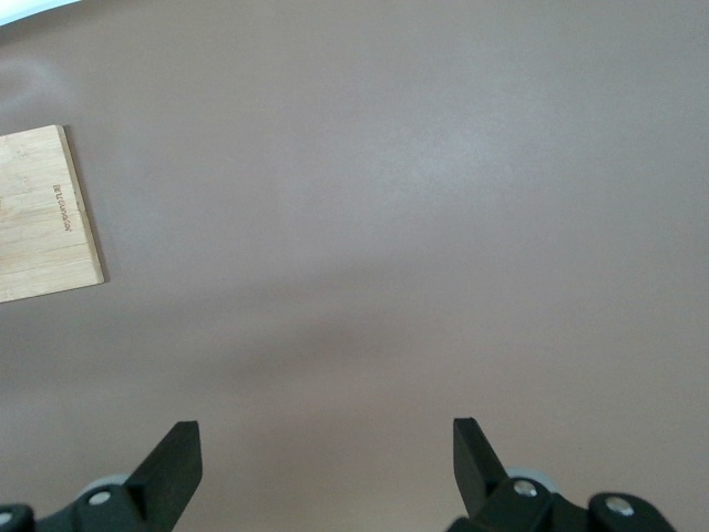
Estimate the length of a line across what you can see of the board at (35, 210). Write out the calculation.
True size ~ 23.5 cm
Edges: (20, 133), (52, 291)
Size in the image = sqrt((52 - 20)**2 + (291 - 133)**2) = 161 px
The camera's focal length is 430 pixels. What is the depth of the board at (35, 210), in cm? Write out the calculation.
Depth = focal length * true size / size in the image = 430 * 23.5 / 161 = 62.8 cm
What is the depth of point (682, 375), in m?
0.62
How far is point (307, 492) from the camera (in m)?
0.68
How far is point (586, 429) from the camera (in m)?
0.64
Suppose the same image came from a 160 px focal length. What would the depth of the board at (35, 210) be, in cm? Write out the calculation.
Depth = focal length * true size / size in the image = 160 * 23.5 / 161 = 23.4 cm
